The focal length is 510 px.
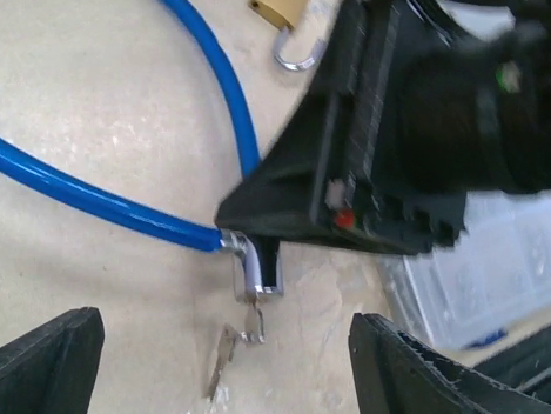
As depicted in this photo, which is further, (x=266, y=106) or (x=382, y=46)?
(x=266, y=106)

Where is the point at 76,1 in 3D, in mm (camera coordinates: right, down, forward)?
(-115, -118, 293)

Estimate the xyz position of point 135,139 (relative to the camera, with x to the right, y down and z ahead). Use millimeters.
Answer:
(-80, -38, 287)

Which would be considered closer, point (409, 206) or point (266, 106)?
point (409, 206)

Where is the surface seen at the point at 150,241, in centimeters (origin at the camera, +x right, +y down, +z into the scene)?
(-6.9, 1.9, 27.5)

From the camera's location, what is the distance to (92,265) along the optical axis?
10.05 inches

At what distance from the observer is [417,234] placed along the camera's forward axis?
0.210m

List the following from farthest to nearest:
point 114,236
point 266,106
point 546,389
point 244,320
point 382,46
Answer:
point 546,389, point 266,106, point 244,320, point 114,236, point 382,46

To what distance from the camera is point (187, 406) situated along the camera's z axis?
0.851 feet

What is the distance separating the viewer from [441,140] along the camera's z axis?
6.91 inches

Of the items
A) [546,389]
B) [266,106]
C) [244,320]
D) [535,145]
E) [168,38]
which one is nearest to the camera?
[535,145]

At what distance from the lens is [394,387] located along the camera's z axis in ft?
0.338

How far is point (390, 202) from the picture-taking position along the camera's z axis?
0.194 meters

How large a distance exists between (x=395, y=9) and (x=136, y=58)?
17.1cm

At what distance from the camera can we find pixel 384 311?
0.342 meters

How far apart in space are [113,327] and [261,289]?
0.265 ft

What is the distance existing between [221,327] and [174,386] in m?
0.041

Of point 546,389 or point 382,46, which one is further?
point 546,389

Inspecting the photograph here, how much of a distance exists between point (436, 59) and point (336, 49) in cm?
4.6

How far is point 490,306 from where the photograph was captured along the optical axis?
32.9 cm

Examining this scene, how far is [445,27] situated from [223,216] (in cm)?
12.8

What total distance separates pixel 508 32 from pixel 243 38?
20.9cm

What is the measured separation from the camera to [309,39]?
37.5 cm
